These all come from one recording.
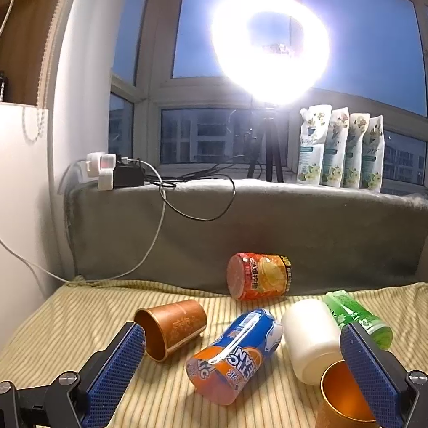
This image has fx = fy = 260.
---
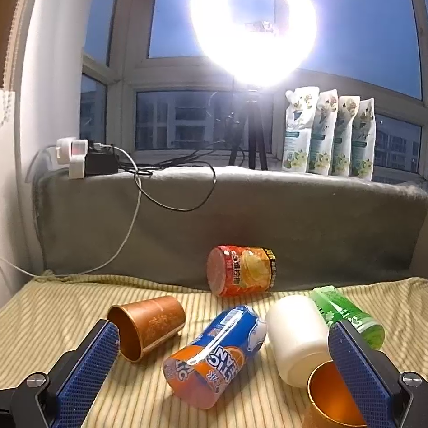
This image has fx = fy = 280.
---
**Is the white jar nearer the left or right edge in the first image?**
right

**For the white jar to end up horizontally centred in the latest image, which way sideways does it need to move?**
left

